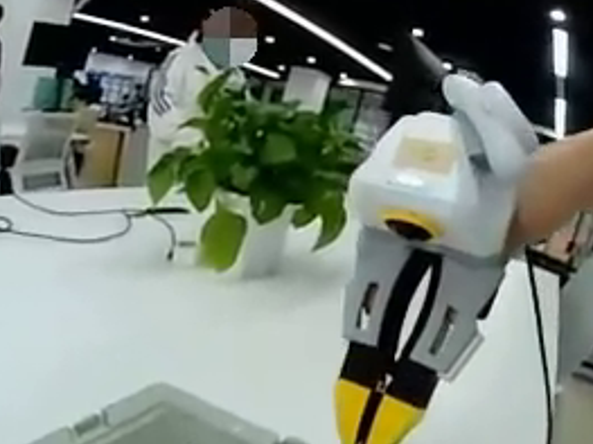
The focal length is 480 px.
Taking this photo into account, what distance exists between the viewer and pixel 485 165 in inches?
7.47

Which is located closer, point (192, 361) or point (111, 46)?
point (192, 361)

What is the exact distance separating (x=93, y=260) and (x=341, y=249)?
0.59 metres

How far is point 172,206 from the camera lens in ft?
3.79

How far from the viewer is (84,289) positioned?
1.883ft

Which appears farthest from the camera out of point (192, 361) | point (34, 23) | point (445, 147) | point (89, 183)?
point (89, 183)

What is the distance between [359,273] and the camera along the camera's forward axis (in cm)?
25.7

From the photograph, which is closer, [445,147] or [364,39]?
[445,147]

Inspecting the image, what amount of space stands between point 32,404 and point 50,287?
0.26 m

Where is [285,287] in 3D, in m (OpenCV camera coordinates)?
(-0.018, 0.102, 0.746)

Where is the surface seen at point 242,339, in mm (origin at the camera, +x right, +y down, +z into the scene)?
(-64, 131, 529)

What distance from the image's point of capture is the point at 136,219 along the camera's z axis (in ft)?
3.23

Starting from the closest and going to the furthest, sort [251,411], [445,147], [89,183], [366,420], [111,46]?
1. [445,147]
2. [366,420]
3. [251,411]
4. [89,183]
5. [111,46]

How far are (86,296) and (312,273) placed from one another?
424 millimetres

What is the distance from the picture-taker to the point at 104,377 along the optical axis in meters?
0.39

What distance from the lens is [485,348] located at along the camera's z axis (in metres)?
0.66

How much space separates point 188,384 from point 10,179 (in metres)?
2.62

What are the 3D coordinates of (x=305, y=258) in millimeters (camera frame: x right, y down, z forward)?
(18, 72, 957)

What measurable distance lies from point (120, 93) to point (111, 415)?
17.922 feet

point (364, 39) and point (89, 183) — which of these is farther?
point (364, 39)

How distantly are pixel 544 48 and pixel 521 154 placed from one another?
493.0 centimetres

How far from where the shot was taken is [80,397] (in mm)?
352

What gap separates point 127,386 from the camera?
1.268 feet
